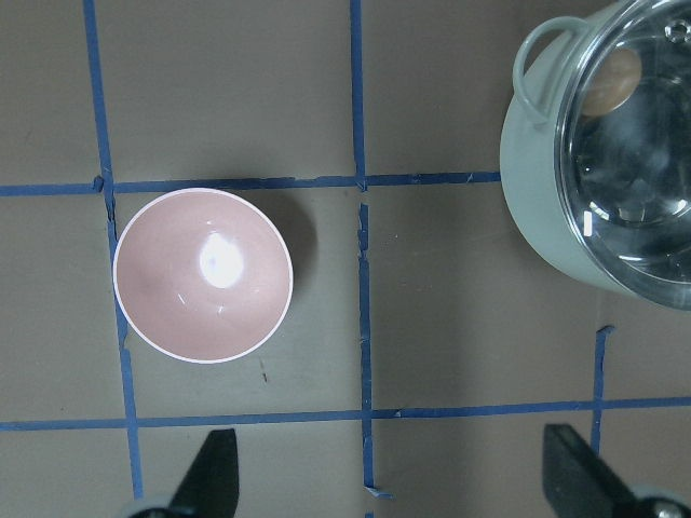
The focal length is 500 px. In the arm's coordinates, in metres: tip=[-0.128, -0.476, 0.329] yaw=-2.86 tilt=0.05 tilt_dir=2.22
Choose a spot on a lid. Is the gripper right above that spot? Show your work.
Lid: pixel (622, 142)
Spot straight below the gripper: (355, 267)
Error right in the picture ≈ 0.229 m
Error up in the picture ≈ 0.115 m
Picture right, in the arm's axes = (cos(yaw), sin(yaw)) = (cos(-2.86), sin(-2.86)) = (-0.961, -0.278)
Picture up, in the arm's axes = (-sin(yaw), cos(yaw)) = (0.278, -0.961)
Move = error right × picture right + error up × picture up = 0.229 × (-0.961, -0.278) + 0.115 × (0.278, -0.961) = (-0.188, -0.174) m
Goal = tip + move = (-0.128, -0.476) + (-0.188, -0.174) = (-0.316, -0.650) m
Length of the move = √((-0.188)² + (-0.174)²) = 0.256 m
Lined up (within 0.02 m)? 0.256 ≥ 0.02, so no
